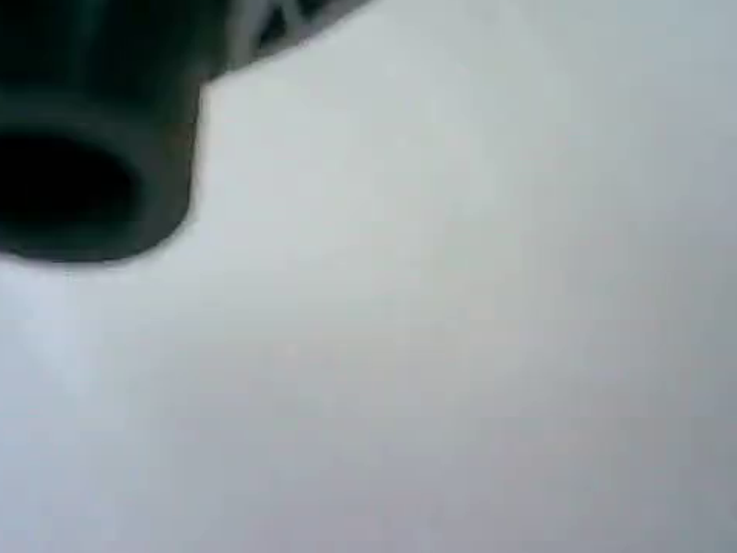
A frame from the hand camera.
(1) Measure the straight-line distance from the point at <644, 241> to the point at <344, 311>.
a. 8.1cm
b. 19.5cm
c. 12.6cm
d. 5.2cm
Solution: a. 8.1cm
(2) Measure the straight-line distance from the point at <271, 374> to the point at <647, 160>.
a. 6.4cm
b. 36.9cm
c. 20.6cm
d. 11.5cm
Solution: d. 11.5cm
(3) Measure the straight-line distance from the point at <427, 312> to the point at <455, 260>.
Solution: 1.7cm
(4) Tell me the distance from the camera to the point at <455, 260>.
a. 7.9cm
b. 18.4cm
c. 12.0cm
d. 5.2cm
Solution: b. 18.4cm
